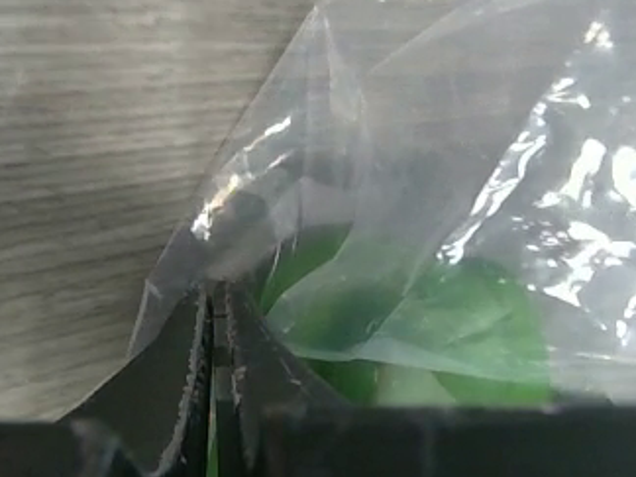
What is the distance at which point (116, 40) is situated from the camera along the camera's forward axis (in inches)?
4.62

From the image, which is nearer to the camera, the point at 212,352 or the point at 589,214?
the point at 212,352

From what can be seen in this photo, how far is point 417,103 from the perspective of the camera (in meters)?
0.170

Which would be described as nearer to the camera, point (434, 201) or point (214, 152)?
point (214, 152)

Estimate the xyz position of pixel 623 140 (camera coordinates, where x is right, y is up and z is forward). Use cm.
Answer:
(8.8, 2.9, 23.1)

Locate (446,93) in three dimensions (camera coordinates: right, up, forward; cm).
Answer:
(2.8, 3.3, 17.5)

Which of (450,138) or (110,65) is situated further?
(450,138)

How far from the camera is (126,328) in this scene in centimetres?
14.8

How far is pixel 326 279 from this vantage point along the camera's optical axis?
168mm

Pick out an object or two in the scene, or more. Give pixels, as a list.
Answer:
- stubby green plastic bell pepper (432, 322)

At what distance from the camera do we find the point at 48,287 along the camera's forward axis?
0.131 meters

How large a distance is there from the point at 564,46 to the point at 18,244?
14.0cm

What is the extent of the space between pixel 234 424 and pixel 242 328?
0.112 feet

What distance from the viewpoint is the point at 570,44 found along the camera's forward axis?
0.197m

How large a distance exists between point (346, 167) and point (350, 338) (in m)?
0.038

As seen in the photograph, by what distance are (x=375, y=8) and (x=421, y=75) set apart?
22 millimetres

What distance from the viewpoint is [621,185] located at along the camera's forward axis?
23.7 centimetres

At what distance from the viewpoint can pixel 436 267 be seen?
19.0 centimetres
